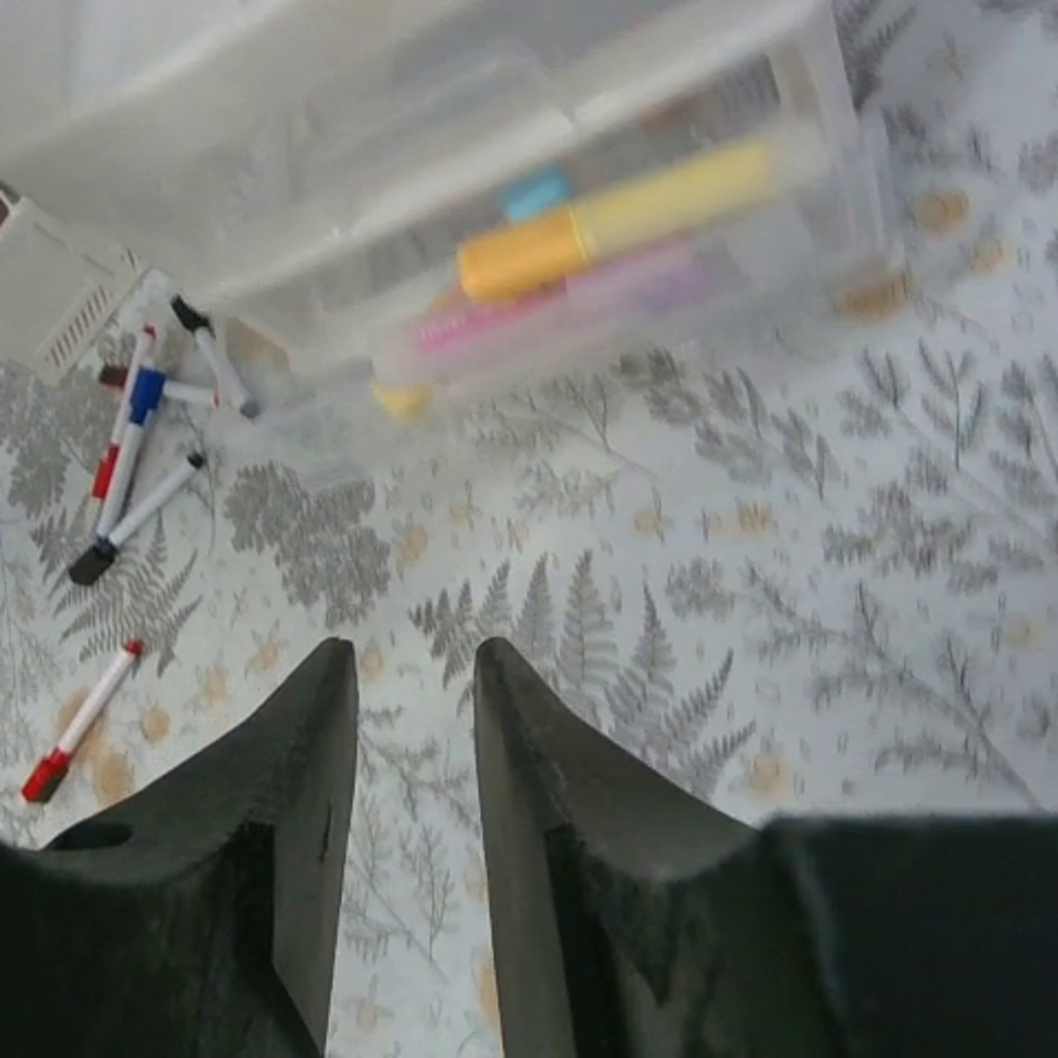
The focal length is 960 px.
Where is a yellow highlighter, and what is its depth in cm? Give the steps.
Position in the image: (737, 175)
Endpoints: (458, 281), (816, 148)
Size in the image = √((816 − 458)² + (281 − 148)²) = 382 px
True size ≈ 11.9 cm
Distance = focal length × true size ÷ size in the image = 960 × 11.9 ÷ 382 = 29.9 cm
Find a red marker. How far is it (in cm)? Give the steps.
Position in the image: (49, 772)
Endpoints: (31, 800), (138, 639)
Size in the image = √((138 − 31)² + (800 − 639)²) = 193 px
True size ≈ 10.6 cm
Distance = focal length × true size ÷ size in the image = 960 × 10.6 ÷ 193 = 52.7 cm
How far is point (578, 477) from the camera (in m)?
0.411
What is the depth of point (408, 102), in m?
0.269
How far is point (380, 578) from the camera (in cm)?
45.0
